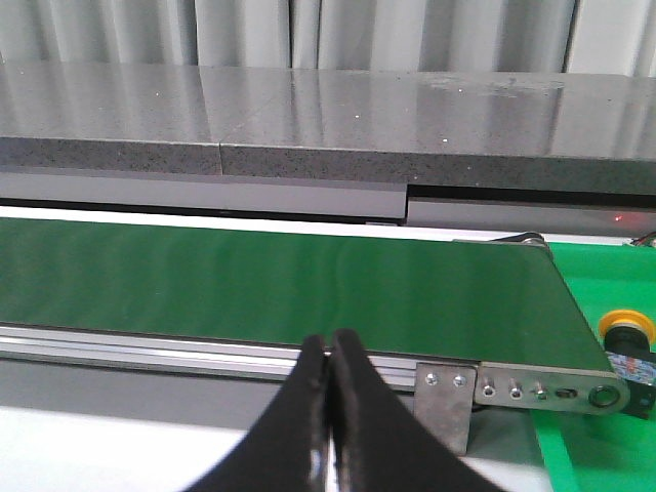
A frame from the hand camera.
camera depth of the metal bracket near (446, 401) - 30 centimetres
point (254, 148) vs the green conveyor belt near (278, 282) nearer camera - The green conveyor belt near (278, 282)
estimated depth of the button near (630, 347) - 36 centimetres
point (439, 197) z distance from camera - 61 centimetres
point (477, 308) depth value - 33 centimetres
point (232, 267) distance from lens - 38 centimetres
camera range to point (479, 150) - 56 centimetres
